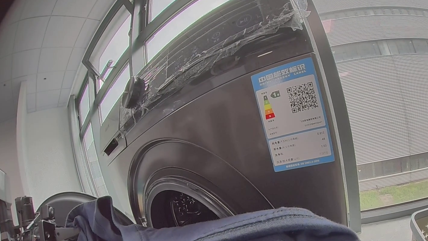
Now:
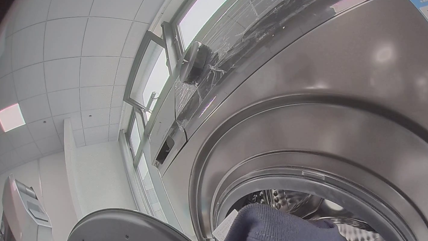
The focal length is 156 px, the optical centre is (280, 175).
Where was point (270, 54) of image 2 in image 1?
[172, 109]
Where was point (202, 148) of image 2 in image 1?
[136, 154]
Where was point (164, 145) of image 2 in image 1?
[111, 143]
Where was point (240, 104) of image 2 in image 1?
[157, 134]
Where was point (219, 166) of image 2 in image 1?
[147, 168]
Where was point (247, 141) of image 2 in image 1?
[162, 157]
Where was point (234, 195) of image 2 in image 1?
[156, 190]
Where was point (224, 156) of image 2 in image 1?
[150, 163]
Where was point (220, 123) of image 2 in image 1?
[147, 142]
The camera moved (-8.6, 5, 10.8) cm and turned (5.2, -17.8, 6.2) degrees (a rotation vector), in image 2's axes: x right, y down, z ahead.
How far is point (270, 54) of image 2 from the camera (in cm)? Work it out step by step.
In image 1: (172, 109)
Lens distortion: too large to triangulate
Estimated depth ≈ 12.1 cm
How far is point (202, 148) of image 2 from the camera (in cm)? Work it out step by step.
In image 1: (136, 154)
Lens distortion: too large to triangulate
Estimated depth ≈ 20.8 cm
